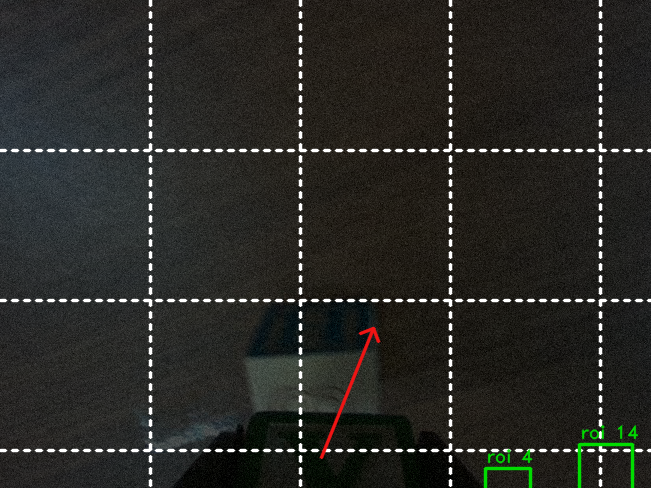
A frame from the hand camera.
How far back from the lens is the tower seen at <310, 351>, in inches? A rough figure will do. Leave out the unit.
5
